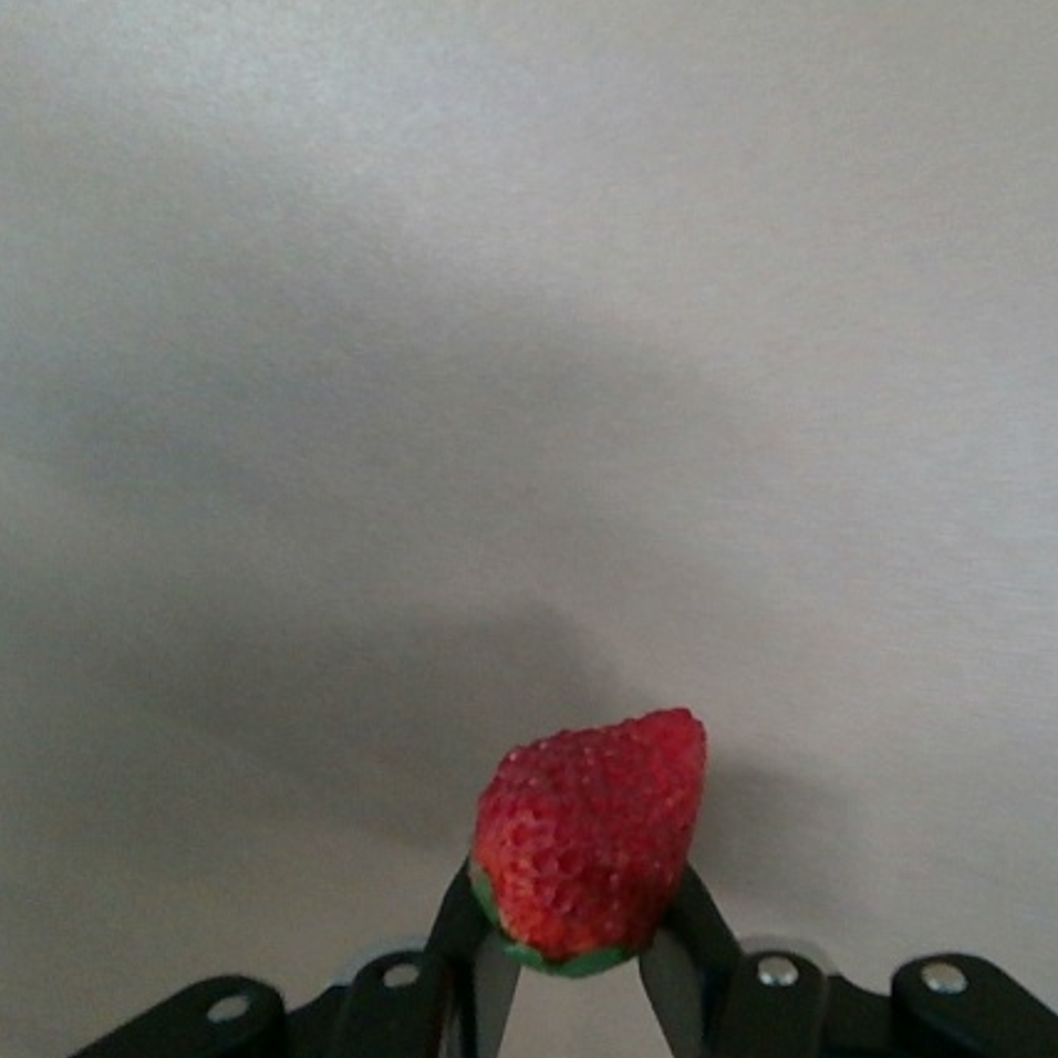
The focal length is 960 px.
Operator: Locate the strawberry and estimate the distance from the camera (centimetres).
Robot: (588, 833), 13 centimeters
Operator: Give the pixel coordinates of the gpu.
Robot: Not in view
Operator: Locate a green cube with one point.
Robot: Not found
